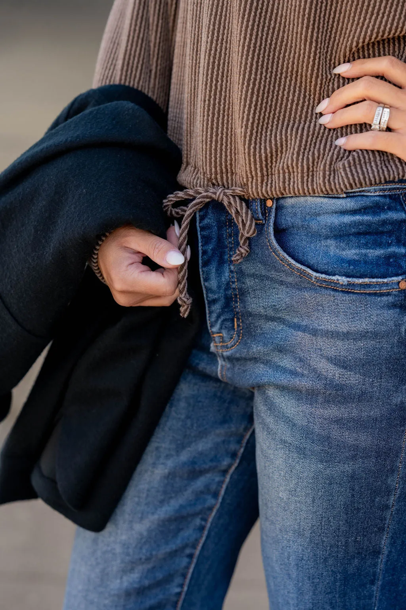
**For this image, determine the depth of the drawstring tie at <187, 216>. A rough figure will do.**
About 36 inches.

**Set the gripper width for the drawstring tie at <187, 216>: how wide is it? A rough figure will do.**
About 4 inches.

